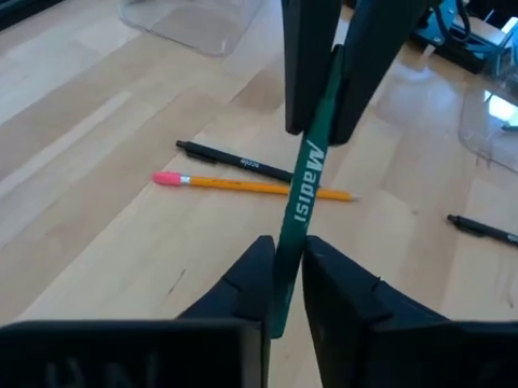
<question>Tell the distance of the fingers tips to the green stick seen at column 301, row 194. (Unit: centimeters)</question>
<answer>approx 2.4 centimeters</answer>
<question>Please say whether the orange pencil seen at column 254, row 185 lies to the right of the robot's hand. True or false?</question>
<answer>false</answer>
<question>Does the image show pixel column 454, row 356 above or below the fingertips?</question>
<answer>Pixel column 454, row 356 appears below the fingertips in the image.</answer>
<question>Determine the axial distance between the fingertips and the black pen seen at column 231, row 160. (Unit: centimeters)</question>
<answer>23.5 centimeters.</answer>
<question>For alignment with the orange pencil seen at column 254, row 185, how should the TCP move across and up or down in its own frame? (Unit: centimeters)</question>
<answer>The gripper should go 1.3 centimeters to the left and 4.8 centimeters down.</answer>
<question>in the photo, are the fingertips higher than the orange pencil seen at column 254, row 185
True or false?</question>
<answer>False.</answer>
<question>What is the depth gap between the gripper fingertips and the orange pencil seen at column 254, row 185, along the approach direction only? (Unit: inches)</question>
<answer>It's 8.6 inches.</answer>
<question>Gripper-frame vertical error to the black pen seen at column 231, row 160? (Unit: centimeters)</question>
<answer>The gripper's vertical error to the black pen seen at column 231, row 160, expressed in its own frame, is 2.7 centimeters down.</answer>
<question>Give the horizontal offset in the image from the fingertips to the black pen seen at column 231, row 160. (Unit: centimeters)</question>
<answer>It's 3.5 centimeters to the left.</answer>
